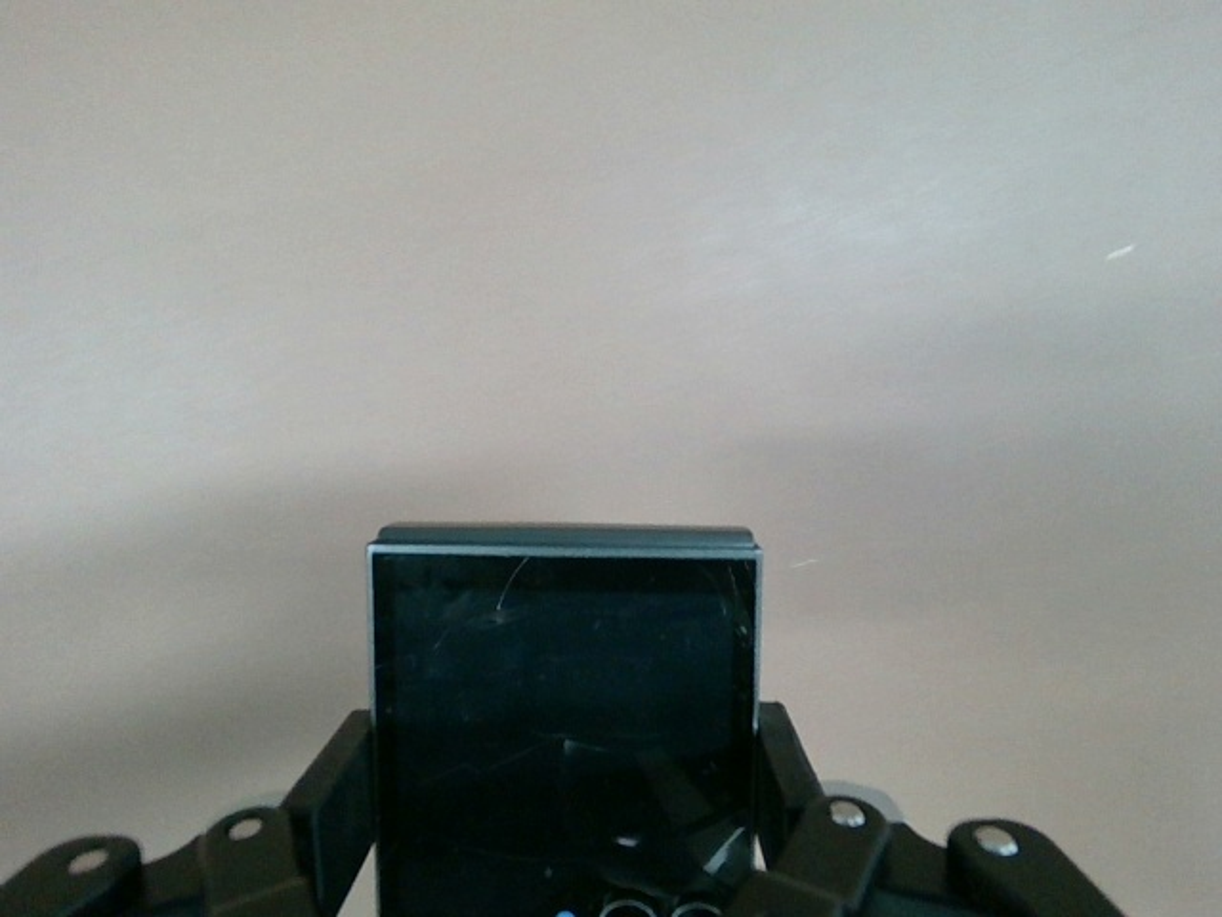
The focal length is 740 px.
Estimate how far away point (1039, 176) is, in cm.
33.0
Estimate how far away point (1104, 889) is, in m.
0.382
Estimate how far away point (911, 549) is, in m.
0.350
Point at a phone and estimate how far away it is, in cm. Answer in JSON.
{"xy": [566, 669], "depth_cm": 13.6}
